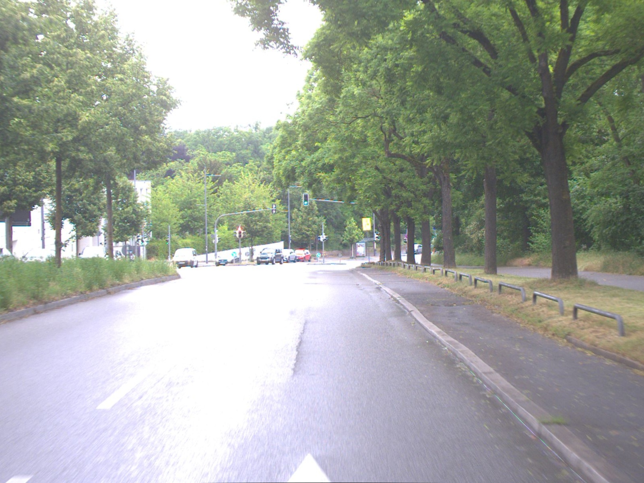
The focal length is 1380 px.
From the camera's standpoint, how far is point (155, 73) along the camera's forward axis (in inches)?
1317

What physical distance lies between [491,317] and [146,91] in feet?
48.0

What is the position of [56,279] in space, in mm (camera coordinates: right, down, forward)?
(-4885, 688, 25309)

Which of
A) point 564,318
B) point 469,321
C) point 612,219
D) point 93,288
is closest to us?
point 564,318

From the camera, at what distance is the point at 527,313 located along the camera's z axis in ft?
69.3

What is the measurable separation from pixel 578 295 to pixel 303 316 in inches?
176

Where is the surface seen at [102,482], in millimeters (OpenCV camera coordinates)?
(-1259, 1374, 7910)

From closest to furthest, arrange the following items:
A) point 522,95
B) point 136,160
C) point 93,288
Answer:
point 522,95 < point 93,288 < point 136,160

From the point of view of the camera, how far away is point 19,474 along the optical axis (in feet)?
26.6

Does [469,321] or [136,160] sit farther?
[136,160]

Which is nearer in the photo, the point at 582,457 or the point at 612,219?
the point at 582,457

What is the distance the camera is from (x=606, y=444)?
29.0 ft

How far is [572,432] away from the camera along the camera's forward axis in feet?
30.2

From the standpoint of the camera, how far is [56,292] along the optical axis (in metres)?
25.6

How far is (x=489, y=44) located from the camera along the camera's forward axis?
29753 millimetres

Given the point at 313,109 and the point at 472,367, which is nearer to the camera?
the point at 472,367

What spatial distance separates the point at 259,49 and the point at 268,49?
9.1 inches

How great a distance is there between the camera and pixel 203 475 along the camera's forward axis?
814 centimetres

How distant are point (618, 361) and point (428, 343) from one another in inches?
136

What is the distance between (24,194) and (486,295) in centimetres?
4403

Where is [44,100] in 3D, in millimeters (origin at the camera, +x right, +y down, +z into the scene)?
(-5356, -2699, 26623)

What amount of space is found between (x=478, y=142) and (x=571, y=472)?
18.9 metres

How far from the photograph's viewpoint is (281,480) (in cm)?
809
